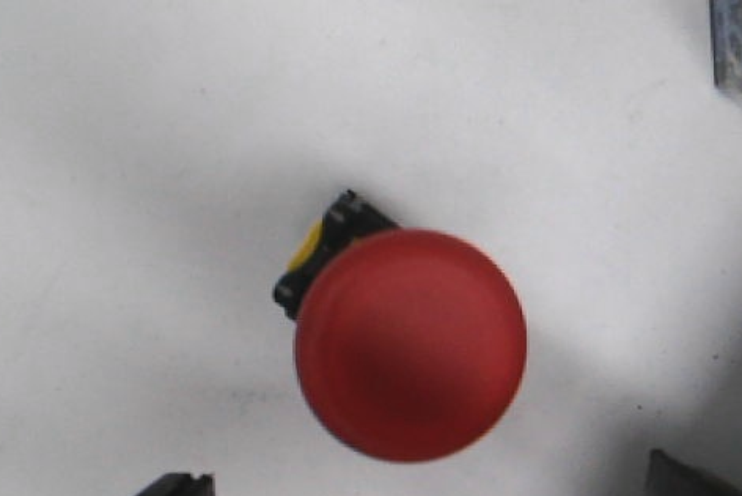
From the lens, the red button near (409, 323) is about 0.12 m away.
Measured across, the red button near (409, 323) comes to 0.04 m.
